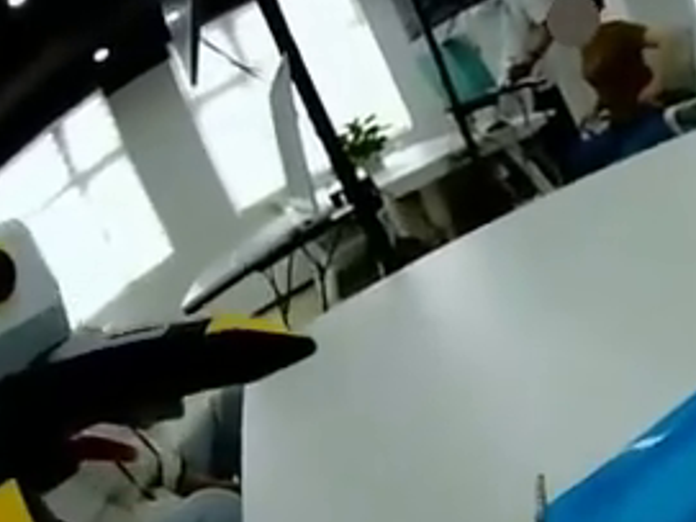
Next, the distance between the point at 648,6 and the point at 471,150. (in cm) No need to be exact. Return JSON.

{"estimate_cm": 243}

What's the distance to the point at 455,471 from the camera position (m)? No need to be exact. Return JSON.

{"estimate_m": 0.28}

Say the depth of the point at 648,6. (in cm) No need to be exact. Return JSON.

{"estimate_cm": 309}

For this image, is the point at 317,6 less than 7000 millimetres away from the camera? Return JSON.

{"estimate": true}

